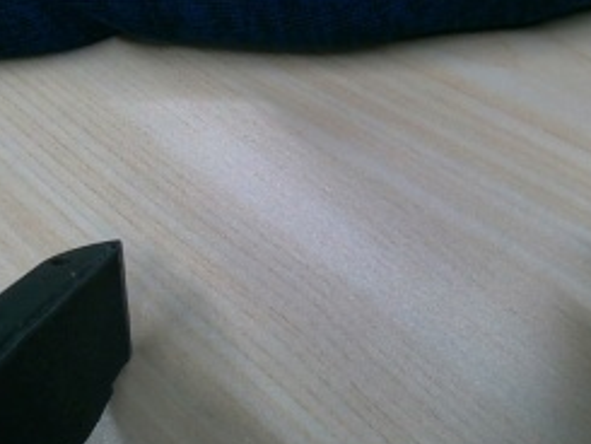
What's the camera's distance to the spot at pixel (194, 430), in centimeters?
9.5
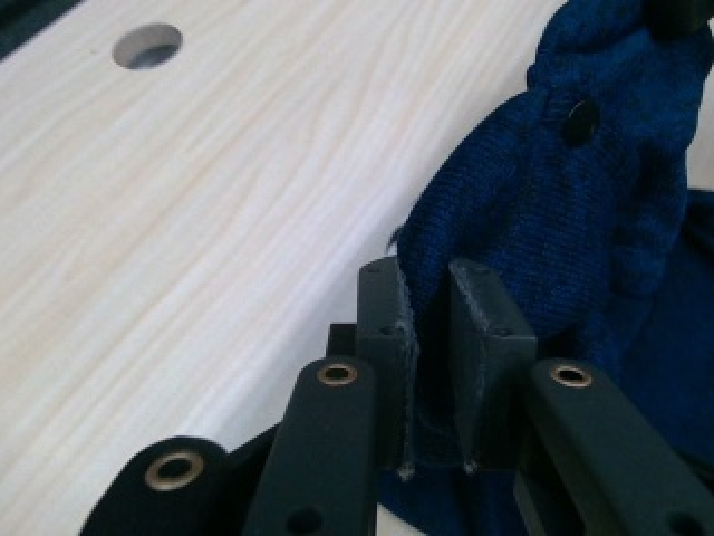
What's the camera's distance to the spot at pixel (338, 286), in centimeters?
24.5
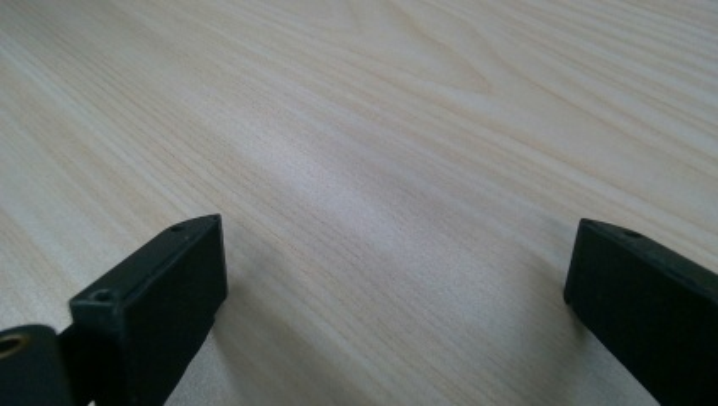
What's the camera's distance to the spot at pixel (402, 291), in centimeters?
10.0
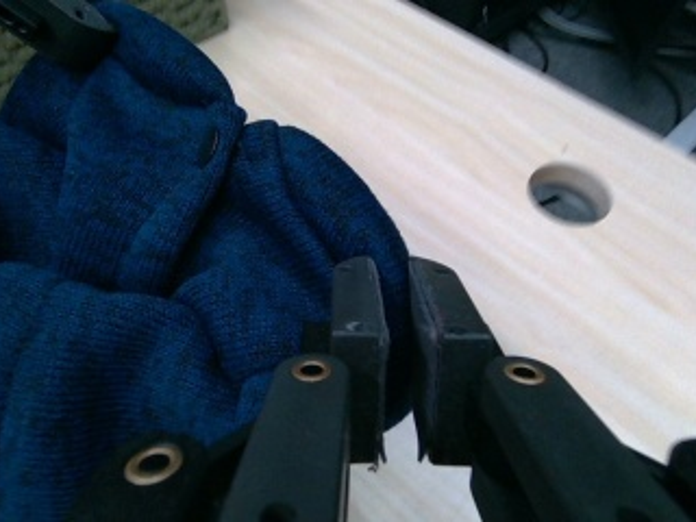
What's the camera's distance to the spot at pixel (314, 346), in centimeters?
7.9
